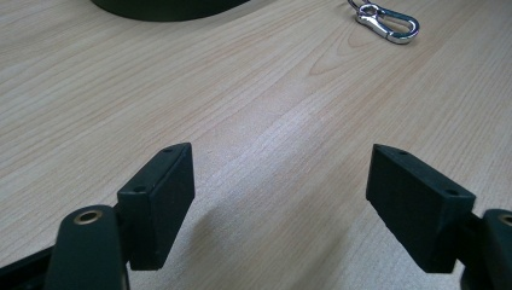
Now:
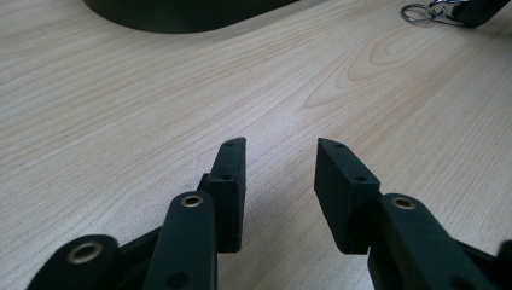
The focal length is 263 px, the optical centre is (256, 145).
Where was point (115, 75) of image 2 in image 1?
[129, 62]
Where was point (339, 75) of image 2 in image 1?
[341, 44]
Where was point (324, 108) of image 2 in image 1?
[329, 74]
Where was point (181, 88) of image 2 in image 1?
[192, 68]
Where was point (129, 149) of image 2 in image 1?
[152, 124]
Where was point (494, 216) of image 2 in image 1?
[502, 156]
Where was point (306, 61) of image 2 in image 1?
[307, 34]
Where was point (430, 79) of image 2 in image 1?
[429, 39]
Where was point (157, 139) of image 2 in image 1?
[176, 114]
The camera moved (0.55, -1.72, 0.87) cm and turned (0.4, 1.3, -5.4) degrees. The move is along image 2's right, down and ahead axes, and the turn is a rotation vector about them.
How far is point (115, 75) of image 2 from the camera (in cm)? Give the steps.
Same point in image 1: (129, 62)
Lens distortion: small
Corrected for the turn = (129, 62) rotated by (-0.4, -1.3, 5.4) degrees = (130, 51)
Parallax in y = 51 - 75 = -24 px
Pixels from centre = 51 - 145 = -94 px
Depth = (focal length · move down - pixels from centre · move ahead) / parallax = (263 · (-1.72) - (-94) · 0.87) / (-24) = (-452.36 - (-81.78)) / (-24) = -370.58 / (-24) = 15.4 cm
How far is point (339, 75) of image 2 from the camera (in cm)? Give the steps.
Same point in image 1: (341, 44)
Lens distortion: small
Corrected for the turn = (341, 44) rotated by (-0.4, -1.3, 5.4) degrees = (343, 55)
Parallax in y = 55 - 75 = -20 px
Pixels from centre = 55 - 145 = -90 px
Depth = (focal length · move down - pixels from centre · move ahead) / parallax = (263 · (-1.72) - (-90) · 0.87) / (-20) = (-452.36 - (-78.3)) / (-20) = -374.06 / (-20) = 18.7 cm
